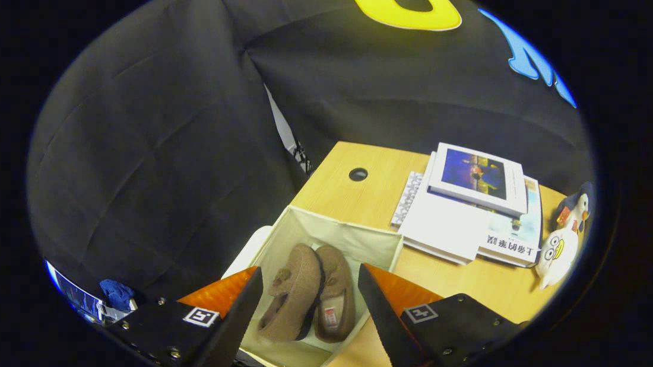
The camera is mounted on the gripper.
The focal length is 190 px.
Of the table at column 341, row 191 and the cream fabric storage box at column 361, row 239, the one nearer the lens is the cream fabric storage box.
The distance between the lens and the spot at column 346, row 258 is 38.6cm.
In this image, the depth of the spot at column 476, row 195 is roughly 30.6cm.
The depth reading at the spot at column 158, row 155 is 49.1cm.
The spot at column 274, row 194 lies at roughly 101.6cm from the camera.
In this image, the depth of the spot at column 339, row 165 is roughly 63.8cm.
